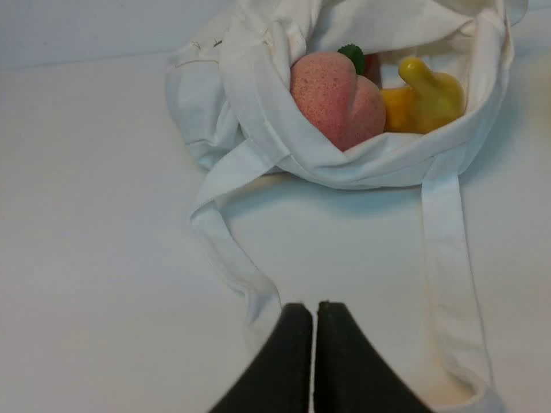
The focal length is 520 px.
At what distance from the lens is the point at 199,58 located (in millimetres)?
352

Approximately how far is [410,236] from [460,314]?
0.200ft

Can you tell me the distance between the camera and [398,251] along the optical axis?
0.307 metres

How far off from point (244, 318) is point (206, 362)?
0.031 metres

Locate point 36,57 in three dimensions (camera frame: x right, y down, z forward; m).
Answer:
(-0.250, -0.157, 0.562)

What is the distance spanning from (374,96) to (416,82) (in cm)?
2.6

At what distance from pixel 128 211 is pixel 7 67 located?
0.311 meters

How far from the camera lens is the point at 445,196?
1.106 ft

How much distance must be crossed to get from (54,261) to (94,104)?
0.654 feet

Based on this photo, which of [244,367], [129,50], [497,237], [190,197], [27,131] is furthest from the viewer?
[129,50]

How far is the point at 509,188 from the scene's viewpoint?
1.106 feet

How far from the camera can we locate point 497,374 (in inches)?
9.53

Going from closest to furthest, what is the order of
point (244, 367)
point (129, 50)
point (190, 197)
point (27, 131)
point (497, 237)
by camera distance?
point (244, 367) < point (497, 237) < point (190, 197) < point (27, 131) < point (129, 50)

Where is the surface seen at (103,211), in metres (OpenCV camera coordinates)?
(-0.119, 0.003, 0.369)

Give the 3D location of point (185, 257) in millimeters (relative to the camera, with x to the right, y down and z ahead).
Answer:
(-56, 32, 324)

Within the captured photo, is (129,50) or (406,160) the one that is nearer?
(406,160)

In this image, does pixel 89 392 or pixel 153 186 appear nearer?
pixel 89 392

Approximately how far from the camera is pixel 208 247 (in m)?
0.328

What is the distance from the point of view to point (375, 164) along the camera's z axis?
0.317 metres

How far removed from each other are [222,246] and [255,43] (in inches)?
5.28

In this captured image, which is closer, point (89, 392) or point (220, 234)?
point (89, 392)

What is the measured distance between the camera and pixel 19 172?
0.416 meters

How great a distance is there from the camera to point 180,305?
297 millimetres
